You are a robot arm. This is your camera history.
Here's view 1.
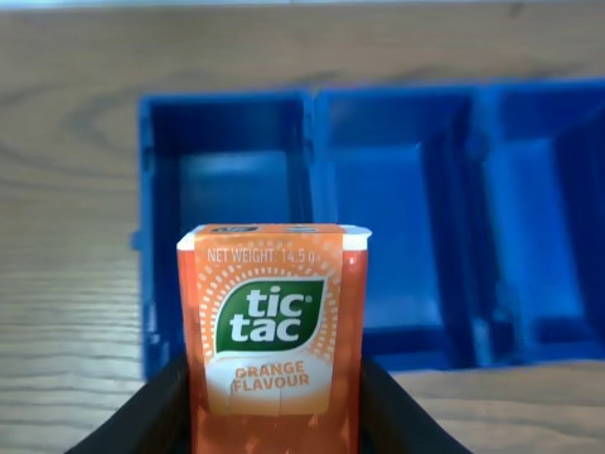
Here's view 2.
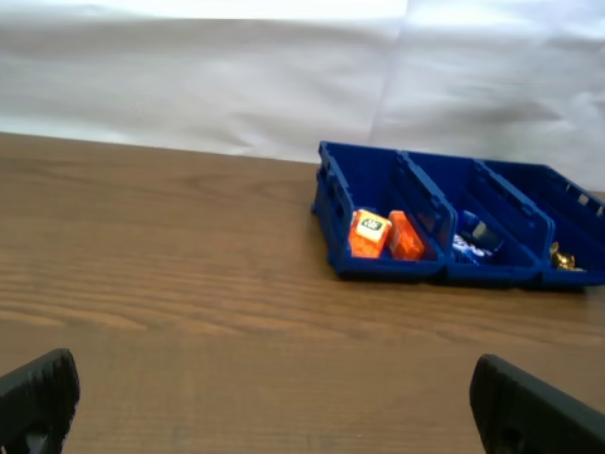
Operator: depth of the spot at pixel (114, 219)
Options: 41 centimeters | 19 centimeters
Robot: 41 centimeters
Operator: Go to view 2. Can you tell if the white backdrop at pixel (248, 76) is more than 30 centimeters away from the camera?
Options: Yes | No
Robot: Yes
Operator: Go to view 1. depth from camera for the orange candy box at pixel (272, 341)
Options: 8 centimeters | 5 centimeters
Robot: 8 centimeters
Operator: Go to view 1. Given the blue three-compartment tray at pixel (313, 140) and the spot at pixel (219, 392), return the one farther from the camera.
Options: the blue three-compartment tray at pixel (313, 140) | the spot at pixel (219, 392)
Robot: the blue three-compartment tray at pixel (313, 140)
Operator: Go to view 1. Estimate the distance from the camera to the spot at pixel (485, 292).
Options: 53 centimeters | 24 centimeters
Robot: 24 centimeters
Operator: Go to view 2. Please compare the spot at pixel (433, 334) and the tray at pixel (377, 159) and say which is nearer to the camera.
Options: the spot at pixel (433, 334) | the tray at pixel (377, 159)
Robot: the spot at pixel (433, 334)
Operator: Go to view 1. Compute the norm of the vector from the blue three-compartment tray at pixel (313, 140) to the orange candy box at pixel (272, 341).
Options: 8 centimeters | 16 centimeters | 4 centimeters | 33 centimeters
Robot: 16 centimeters
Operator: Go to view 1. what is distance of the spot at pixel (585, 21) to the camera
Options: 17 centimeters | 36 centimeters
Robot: 36 centimeters
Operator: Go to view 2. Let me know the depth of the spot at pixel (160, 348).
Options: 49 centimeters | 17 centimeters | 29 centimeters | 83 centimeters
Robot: 29 centimeters
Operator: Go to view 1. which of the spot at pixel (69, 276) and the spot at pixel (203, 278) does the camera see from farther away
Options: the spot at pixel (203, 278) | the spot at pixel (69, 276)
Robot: the spot at pixel (69, 276)
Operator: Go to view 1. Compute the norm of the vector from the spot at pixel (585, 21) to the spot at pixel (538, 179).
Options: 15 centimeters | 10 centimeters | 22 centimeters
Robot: 15 centimeters
